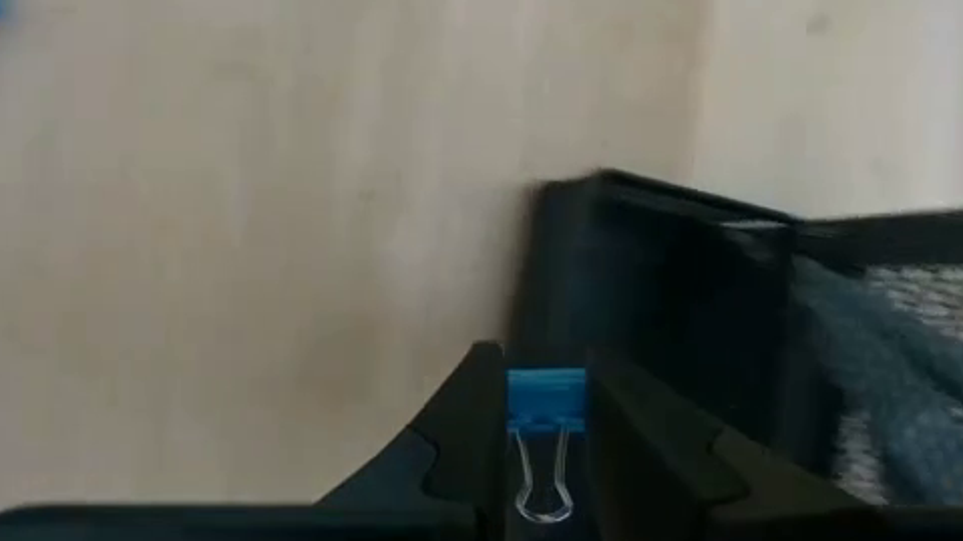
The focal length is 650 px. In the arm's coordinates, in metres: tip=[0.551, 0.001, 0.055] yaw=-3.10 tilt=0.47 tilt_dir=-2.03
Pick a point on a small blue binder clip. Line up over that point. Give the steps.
Small blue binder clip: at (545, 389)
Where the gripper would land: (538, 369)
Gap right in the picture: about -0.003 m
Gap up in the picture: about -0.002 m
Picture right, in the arm's axes = (cos(yaw), sin(yaw)) = (cos(-3.10), sin(-3.10)) = (-0.999, -0.042)
Picture up, in the arm's axes = (-sin(yaw), cos(yaw)) = (0.042, -0.999)
Move = gap right * picture right + gap up * picture up = -0.003 * (-0.999, -0.042) + (-0.002) * (0.042, -0.999) = (0.003, 0.002) m
New position = tip + move = (0.551, 0.001) + (0.003, 0.002) = (0.554, 0.003) m
Distance to move = sqrt(0.003^2 + 0.002^2) = 0.004 m
Lined up before the move (within 0.02 m)? 0.004 < 0.02, so yes
